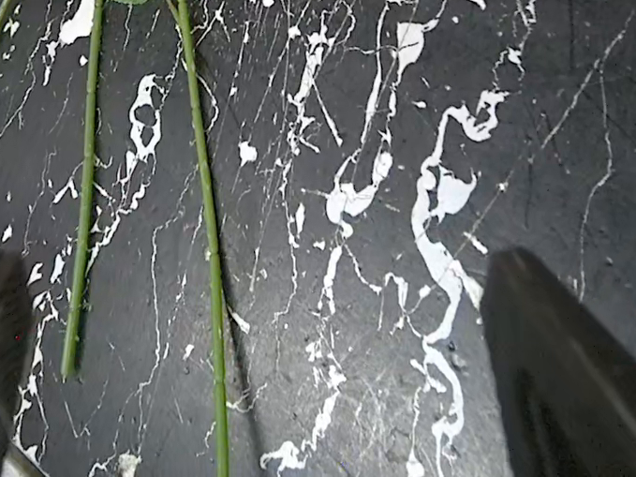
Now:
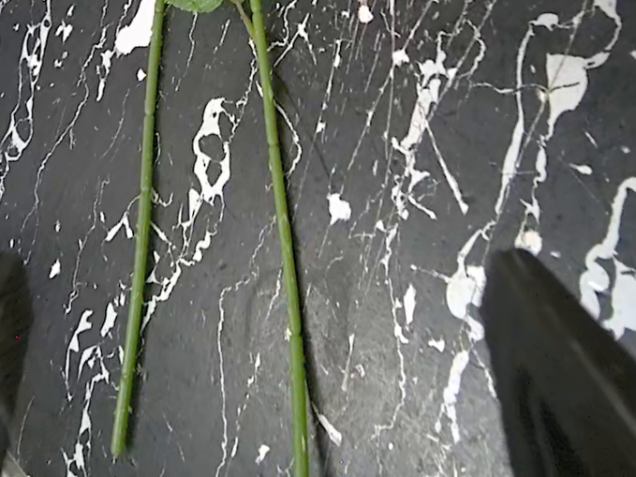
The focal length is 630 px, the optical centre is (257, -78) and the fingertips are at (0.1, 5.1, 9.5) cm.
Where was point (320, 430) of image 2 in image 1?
[234, 324]
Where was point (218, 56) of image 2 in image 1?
[150, 40]
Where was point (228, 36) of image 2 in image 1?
[158, 23]
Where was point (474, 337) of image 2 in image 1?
[345, 235]
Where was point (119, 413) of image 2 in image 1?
[67, 343]
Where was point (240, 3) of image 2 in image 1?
out of view
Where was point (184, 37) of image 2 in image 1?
[120, 25]
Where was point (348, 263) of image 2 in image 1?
[255, 194]
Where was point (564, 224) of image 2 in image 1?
[407, 145]
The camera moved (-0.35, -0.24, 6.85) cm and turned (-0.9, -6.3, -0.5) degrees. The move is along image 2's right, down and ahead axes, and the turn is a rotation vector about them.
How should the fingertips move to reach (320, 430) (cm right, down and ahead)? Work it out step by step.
In image 1: (234, 324)
Lens distortion: small
With the camera's turn undone = (234, 324) rotated by (0.9, 6.3, 0.5) degrees = (300, 311)
Shift in y = 311 − 430 = -119 px
Pixels from centre = 311 − (-78) = 389 px
Depth = (focal length × move down − pixels from centre × move ahead) ÷ shift = (630 × (-0.24) − 389 × 6.85) ÷ (-119) = (-151.2 − 2664.65) ÷ (-119) = -2815.85 ÷ (-119) = 23.7 cm
Right of the camera ≈ 2.4 cm
Down from the camera ≈ 17.9 cm
From the fingertips = (right, down, depth) − fingertips = (2.4, 17.9, 23.7) − (0.1, 5.1, 9.5) = (2.3, 12.8, 14.2) cm
Would closing now pinch that exact spot? no
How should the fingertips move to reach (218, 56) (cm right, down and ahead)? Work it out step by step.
In image 1: (150, 40)
Lens distortion: small
With the camera's turn undone = (150, 40) rotated by (0.9, 6.3, 0.5) degrees = (219, 28)
Shift in y = 28 − 56 = -28 px
Pixels from centre = 28 − (-78) = 106 px
Depth = (focal length × move down − pixels from centre × move ahead) ÷ shift = (630 × (-0.24) − 106 × 6.85) ÷ (-28) = (-151.2 − 726.1) ÷ (-28) = -877.3 ÷ (-28) = 31.3 cm
Right of the camera ≈ -1.9 cm
Down from the camera ≈ 6.2 cm
From the fingertips = (right, down, depth) − fingertips = (-1.9, 6.2, 31.3) − (0.1, 5.1, 9.5) = (-2.0, 1.1, 21.8) cm
Would closing now pinch that exact spot? no
